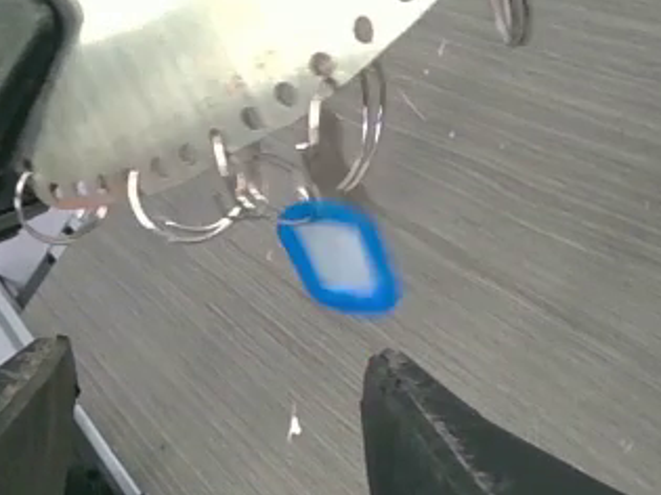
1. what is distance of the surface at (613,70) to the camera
I'd say 482mm.
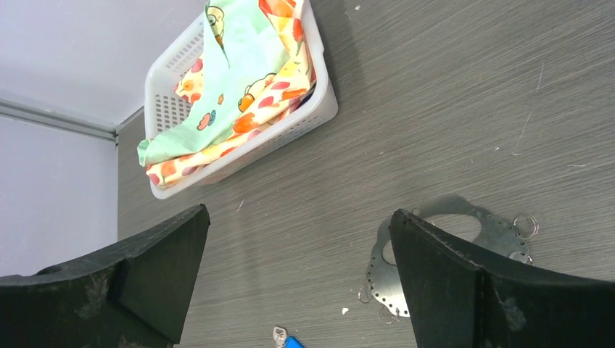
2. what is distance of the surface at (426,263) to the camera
I'd say 106mm.
